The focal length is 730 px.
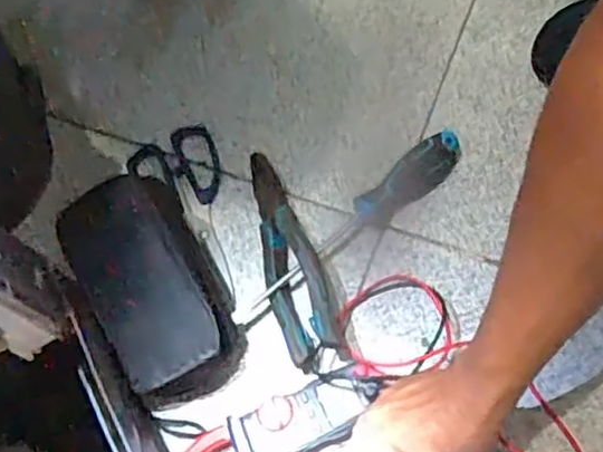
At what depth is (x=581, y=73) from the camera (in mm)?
359

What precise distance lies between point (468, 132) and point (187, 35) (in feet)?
1.022

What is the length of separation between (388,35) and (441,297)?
274mm

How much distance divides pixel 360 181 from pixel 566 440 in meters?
0.282

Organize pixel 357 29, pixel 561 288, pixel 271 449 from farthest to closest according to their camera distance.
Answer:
1. pixel 357 29
2. pixel 271 449
3. pixel 561 288

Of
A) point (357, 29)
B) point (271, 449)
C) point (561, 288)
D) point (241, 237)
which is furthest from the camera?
point (357, 29)

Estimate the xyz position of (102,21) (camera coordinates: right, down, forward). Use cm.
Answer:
(-20.8, -21.4, 78.3)

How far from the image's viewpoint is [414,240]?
2.124 feet

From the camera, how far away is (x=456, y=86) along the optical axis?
69.9cm

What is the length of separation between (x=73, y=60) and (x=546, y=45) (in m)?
0.473

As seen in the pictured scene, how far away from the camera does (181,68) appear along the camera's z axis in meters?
0.743

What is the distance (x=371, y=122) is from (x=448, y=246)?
14.1cm

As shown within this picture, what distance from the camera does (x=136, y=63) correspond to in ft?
2.531

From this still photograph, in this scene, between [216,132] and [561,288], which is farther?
[216,132]

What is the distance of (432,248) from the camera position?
64.4cm

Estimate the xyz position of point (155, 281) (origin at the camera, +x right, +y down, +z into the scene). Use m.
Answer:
(-0.124, 0.048, 0.633)

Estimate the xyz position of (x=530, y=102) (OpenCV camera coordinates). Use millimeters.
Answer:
(217, -117, 681)

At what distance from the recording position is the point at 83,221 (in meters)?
0.642

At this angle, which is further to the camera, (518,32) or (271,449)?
(518,32)

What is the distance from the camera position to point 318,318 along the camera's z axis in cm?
58.3

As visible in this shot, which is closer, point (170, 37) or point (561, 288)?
point (561, 288)

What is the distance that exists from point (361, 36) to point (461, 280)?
0.271 metres

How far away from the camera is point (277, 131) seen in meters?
0.706
